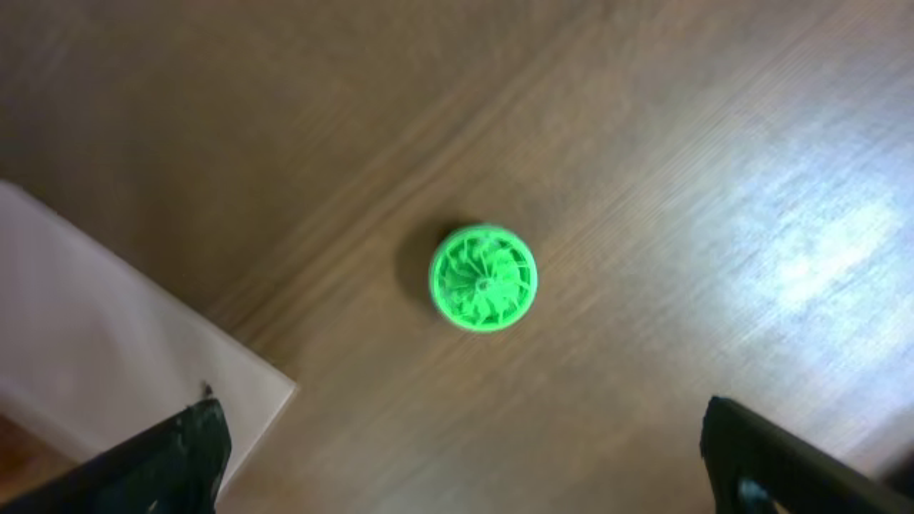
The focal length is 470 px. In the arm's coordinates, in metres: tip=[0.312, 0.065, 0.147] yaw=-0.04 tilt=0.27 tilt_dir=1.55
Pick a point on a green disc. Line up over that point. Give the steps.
Green disc: at (484, 279)
Where the gripper would land: (456, 287)
Offset right in the picture ≈ 0.013 m
Offset up in the picture ≈ 0.006 m
Picture right, in the arm's axes = (cos(yaw), sin(yaw)) = (cos(-0.04), sin(-0.04)) = (0.999, -0.040)
Picture up, in the arm's axes = (-sin(yaw), cos(yaw)) = (0.040, 0.999)
Move = offset right × picture right + offset up × picture up = 0.013 × (0.999, -0.040) + 0.006 × (0.040, 0.999) = (0.013, 0.005) m
New position = tip + move = (0.312, 0.065) + (0.013, 0.005) = (0.325, 0.070) m
Distance to move = √(0.013² + 0.005²) = 0.014 m
Lined up before moving (within 0.02 m)? 0.014 < 0.02, so yes
